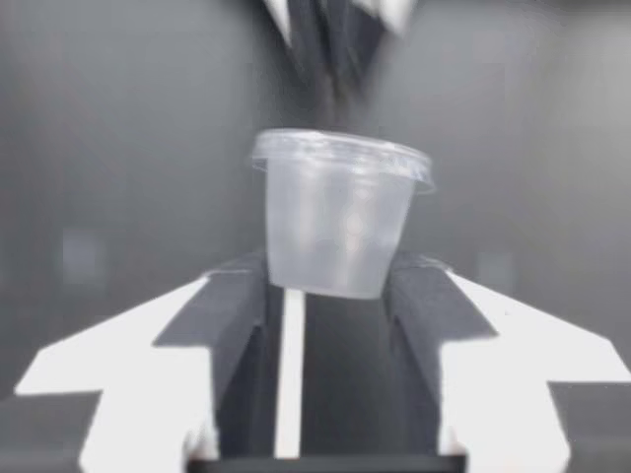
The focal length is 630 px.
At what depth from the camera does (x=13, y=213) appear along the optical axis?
0.298 meters

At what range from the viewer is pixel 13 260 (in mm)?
296
